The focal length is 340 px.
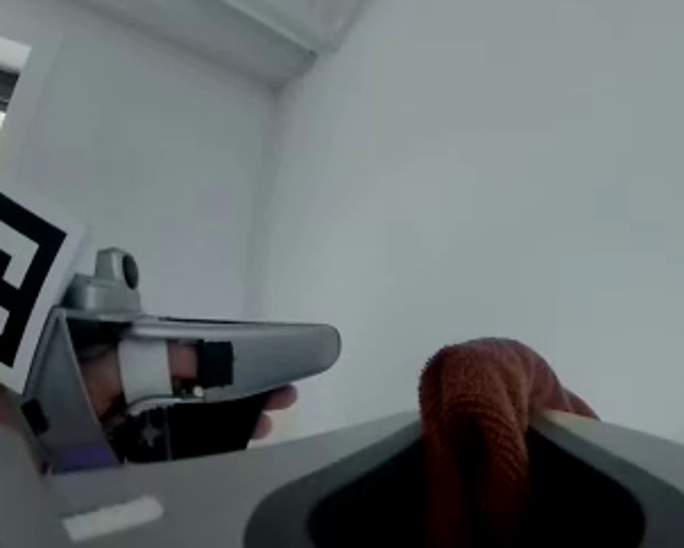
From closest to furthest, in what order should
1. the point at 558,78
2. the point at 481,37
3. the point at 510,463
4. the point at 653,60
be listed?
the point at 510,463 < the point at 653,60 < the point at 558,78 < the point at 481,37

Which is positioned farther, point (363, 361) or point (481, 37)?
point (363, 361)

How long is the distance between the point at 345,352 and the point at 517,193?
0.631 m

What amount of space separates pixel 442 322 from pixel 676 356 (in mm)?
453

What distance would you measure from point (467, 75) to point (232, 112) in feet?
3.812

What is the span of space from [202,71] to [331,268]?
1096 mm

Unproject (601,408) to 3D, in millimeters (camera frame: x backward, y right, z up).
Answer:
(-420, 390, -231)

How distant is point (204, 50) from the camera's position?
1.348m

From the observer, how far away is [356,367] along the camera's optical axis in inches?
36.68

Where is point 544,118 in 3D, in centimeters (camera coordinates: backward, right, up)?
(-52.2, 35.8, 29.8)

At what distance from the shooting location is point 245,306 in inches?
62.09

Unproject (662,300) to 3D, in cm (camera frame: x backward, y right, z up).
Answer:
(-34.9, 45.4, -4.8)

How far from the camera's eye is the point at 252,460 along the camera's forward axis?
7.7cm

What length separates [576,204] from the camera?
47.1 centimetres

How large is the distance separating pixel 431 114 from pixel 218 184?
103.8cm

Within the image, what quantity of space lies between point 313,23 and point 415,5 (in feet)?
1.523

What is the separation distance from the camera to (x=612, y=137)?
1.364 feet

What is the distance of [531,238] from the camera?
0.540 meters

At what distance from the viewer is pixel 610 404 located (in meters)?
0.408

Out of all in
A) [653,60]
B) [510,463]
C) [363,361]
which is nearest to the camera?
[510,463]

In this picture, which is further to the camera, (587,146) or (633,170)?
(587,146)

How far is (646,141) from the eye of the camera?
368mm

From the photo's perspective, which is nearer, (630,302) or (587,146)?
(630,302)
